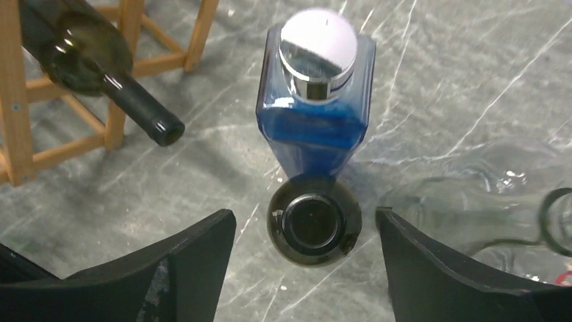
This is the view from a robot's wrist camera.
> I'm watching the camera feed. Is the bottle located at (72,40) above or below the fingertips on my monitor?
above
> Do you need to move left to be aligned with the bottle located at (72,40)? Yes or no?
yes
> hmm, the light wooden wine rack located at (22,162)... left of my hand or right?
left
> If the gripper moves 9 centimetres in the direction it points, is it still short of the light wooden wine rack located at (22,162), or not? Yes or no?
yes
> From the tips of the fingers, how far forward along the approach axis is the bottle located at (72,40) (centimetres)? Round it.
18
